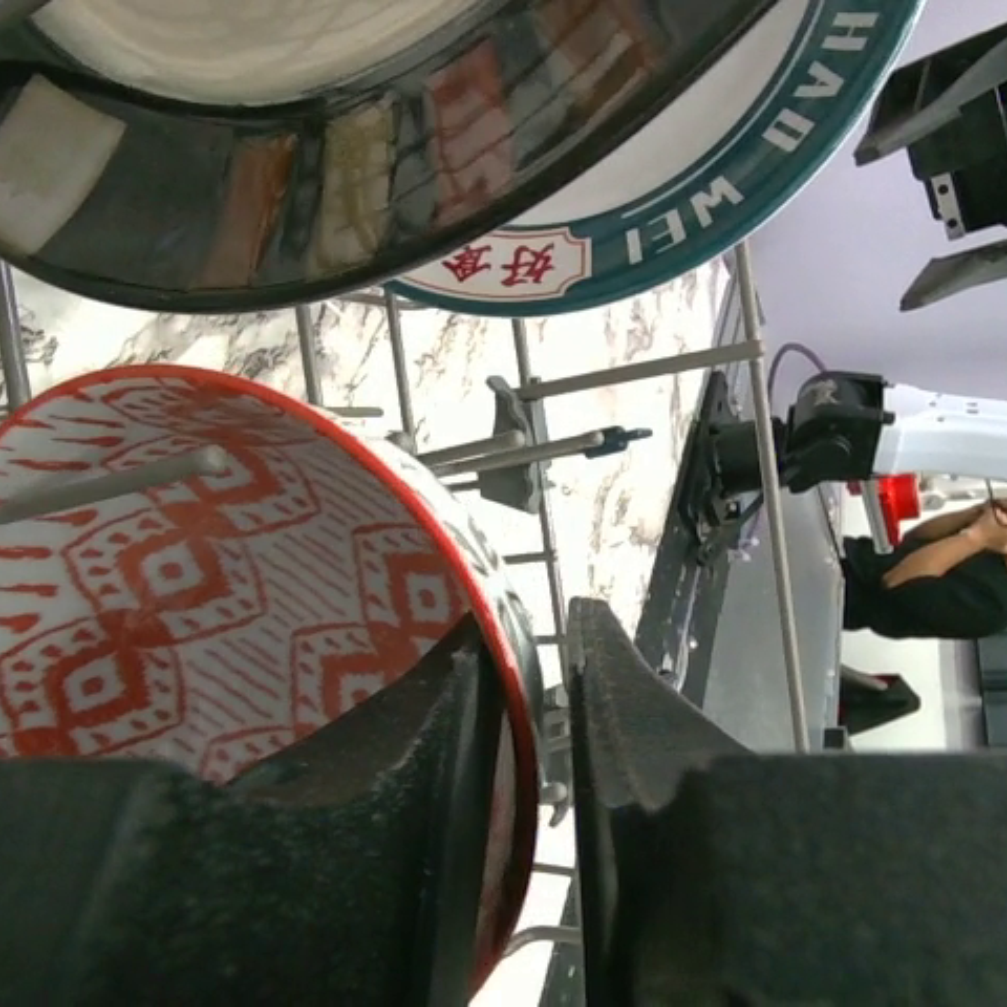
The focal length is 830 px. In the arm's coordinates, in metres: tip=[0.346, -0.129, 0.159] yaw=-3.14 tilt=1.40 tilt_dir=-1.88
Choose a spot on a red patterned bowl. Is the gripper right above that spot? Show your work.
Red patterned bowl: pixel (198, 619)
Going straight down, the gripper lands at: (371, 637)
Gap right in the image ≈ -0.017 m
Gap up in the image ≈ 0.004 m
Image right, in the arm's axes = (cos(yaw), sin(yaw)) = (cos(-3.14), sin(-3.14)) = (-1.000, -0.002)
Image up, in the arm's axes = (-sin(yaw), cos(yaw)) = (0.002, -1.000)
Move = gap right × image right + gap up × image up = -0.017 × (-1.000, -0.002) + 0.004 × (0.002, -1.000) = (0.017, -0.004) m
New position = tip + move = (0.346, -0.129) + (0.017, -0.004) = (0.363, -0.133) m
Distance to move = √(0.017² + (-0.004)²) = 0.017 m
Lined up (within 0.02 m)? 0.017 < 0.02, so yes
